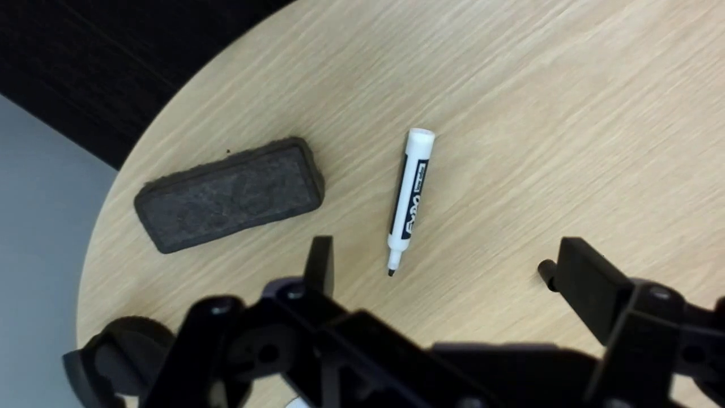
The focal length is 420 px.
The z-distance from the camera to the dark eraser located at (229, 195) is 282 millimeters.
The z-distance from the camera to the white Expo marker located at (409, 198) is 299 millimeters.
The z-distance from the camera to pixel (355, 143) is 301 millimeters.
